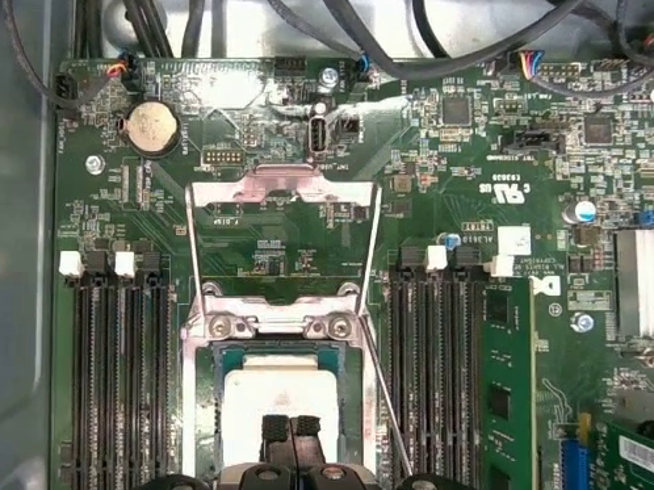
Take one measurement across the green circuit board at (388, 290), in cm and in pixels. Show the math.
Physical size ≈ 22.3 cm
Endpoints: (54, 290), (615, 290)
Size in pixels = 615 − 54 = 561 px
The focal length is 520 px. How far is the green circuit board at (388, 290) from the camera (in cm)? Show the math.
Depth = focal length × physical size ÷ size in pixels = 520 × 22.3 ÷ 561 = 20.7 cm
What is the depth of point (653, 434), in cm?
16.5
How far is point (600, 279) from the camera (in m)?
0.207
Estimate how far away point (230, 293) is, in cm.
20.7
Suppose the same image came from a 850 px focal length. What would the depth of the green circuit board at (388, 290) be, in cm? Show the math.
Depth = focal length × physical size ÷ size in pixels = 850 × 22.3 ÷ 561 = 33.8 cm
